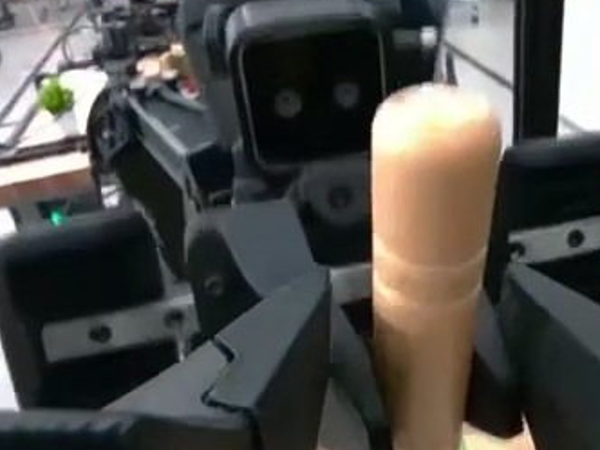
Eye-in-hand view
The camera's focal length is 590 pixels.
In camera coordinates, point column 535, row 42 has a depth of 0.48 m.
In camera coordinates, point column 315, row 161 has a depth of 0.18 m.
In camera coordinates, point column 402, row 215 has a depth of 0.07 m.
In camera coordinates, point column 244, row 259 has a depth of 0.14 m.
